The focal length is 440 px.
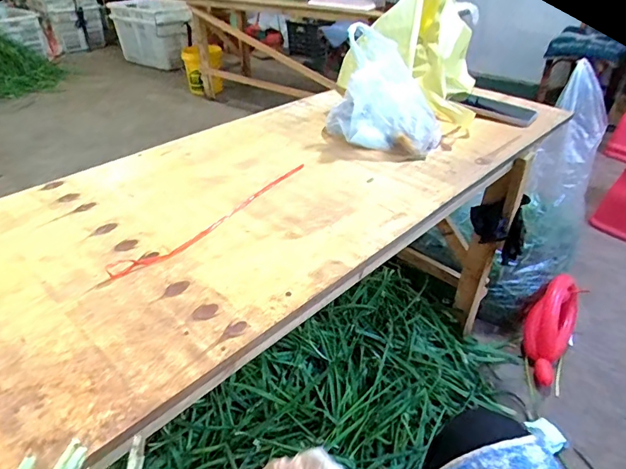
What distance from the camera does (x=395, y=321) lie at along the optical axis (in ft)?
3.55

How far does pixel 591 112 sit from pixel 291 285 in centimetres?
97.7

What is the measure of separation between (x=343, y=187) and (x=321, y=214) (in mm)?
79

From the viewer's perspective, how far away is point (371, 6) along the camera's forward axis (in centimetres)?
196.7

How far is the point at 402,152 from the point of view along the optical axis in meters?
0.72

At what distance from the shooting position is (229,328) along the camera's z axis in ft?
1.39

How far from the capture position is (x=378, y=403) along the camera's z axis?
926 mm

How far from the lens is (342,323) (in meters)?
1.02

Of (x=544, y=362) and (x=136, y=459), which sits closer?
(x=136, y=459)

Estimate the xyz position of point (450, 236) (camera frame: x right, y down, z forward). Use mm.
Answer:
(342, 5, 1097)

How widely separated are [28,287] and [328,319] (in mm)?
654

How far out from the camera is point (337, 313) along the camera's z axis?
1.04m

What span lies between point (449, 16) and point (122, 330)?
0.82 metres

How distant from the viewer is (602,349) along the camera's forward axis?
1185 mm

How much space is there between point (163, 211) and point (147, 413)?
1.000 ft

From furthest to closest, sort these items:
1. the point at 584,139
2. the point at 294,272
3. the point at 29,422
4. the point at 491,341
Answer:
the point at 491,341
the point at 584,139
the point at 294,272
the point at 29,422

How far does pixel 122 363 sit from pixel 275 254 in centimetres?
19.8

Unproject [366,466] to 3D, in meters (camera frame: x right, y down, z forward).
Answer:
(0.107, 0.462, 0.878)

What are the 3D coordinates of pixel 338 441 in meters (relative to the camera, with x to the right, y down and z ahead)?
(0.051, 0.417, 0.889)

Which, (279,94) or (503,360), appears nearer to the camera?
(503,360)

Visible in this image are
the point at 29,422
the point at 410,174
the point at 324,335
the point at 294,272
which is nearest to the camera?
the point at 29,422

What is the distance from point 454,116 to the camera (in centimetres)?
79.1

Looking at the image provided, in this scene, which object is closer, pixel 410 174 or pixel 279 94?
pixel 410 174
